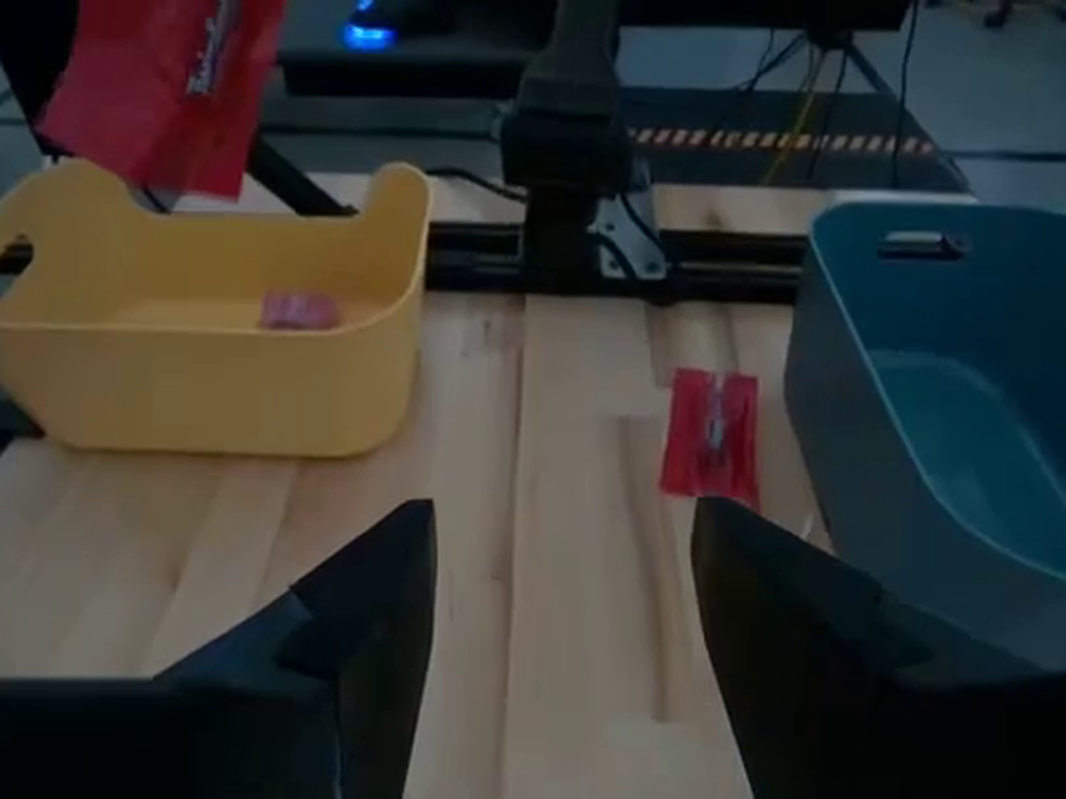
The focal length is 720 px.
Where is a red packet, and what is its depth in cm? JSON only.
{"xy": [711, 462], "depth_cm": 45.2}
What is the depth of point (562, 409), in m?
0.490
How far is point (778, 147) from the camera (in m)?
2.502
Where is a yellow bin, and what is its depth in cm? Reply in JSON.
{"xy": [121, 342], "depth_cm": 37.1}
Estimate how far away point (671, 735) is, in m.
0.337
